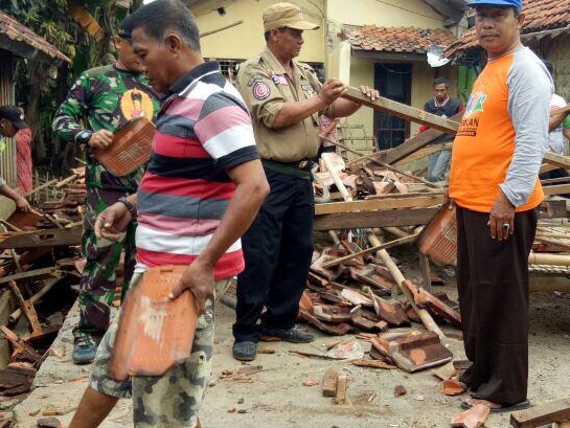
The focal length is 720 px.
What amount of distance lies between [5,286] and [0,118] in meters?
1.58

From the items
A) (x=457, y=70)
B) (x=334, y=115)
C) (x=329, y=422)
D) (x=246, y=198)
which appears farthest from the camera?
(x=457, y=70)

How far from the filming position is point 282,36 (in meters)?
4.27

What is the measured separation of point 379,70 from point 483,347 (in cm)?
1540

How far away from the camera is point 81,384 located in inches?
160

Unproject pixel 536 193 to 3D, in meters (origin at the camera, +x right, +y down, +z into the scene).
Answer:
(1.25, -0.10, 3.53)

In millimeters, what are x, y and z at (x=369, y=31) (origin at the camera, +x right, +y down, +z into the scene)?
(2120, -4553, 17754)

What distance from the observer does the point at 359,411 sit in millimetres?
3648

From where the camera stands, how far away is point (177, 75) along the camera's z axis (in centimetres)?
260

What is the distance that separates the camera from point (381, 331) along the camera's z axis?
16.3 ft

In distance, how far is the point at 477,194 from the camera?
11.7 ft

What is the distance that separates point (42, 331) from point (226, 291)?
1531 mm

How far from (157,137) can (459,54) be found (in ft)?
39.2

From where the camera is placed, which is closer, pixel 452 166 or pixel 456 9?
pixel 452 166

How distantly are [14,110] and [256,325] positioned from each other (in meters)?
3.83

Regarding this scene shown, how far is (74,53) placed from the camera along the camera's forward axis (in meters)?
14.8

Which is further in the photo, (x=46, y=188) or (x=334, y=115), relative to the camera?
(x=46, y=188)

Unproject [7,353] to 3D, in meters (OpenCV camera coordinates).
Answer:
(-2.10, 1.05, 5.68)

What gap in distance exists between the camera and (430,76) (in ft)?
61.2

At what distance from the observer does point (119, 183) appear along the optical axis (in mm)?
4256

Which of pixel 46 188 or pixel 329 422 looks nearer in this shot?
pixel 329 422

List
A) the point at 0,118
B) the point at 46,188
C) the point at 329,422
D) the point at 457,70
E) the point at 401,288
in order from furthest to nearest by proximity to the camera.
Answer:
the point at 457,70 > the point at 46,188 > the point at 0,118 > the point at 401,288 > the point at 329,422

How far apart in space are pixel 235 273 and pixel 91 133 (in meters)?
1.86
